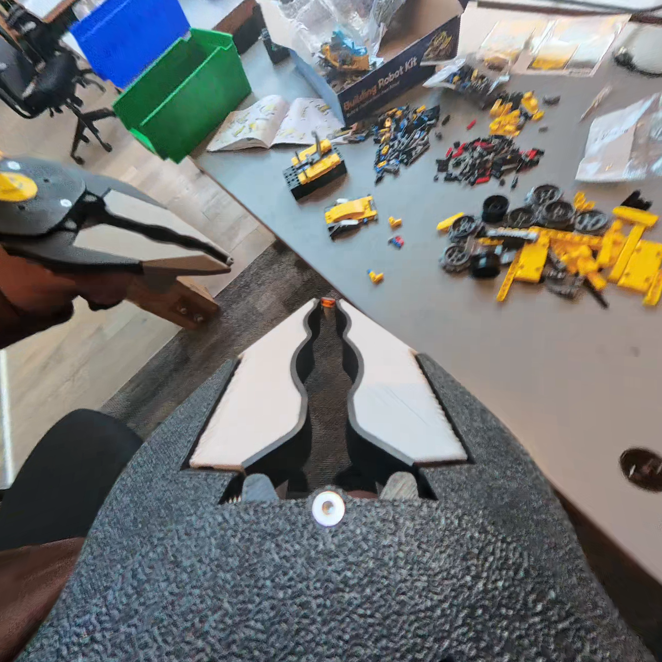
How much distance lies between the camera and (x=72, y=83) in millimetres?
2419

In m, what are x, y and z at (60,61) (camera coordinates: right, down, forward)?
(-2.280, -2.271, 2.338)

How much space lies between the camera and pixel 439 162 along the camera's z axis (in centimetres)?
42.5

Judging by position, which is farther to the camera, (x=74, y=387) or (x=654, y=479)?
(x=74, y=387)

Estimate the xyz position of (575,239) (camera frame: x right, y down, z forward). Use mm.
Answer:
(274, -102, 310)

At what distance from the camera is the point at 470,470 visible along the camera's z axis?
0.204 feet

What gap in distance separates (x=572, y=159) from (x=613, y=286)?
189 mm

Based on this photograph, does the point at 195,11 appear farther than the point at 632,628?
Yes

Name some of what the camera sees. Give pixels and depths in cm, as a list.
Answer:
- green bin (183, 97): 60.1 cm
- kit box (379, 71): 46.8 cm
- open booklet (272, 122): 58.6 cm

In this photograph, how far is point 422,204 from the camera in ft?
1.355

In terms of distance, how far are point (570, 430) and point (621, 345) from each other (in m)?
0.101

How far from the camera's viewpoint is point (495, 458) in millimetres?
64

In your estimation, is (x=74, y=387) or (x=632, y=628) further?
(x=74, y=387)

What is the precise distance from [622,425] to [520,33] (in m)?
0.632

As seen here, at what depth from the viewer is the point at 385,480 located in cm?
7.1

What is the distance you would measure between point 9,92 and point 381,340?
3.711 metres

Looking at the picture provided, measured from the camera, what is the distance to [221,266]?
23.4 centimetres

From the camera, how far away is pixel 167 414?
1.271m
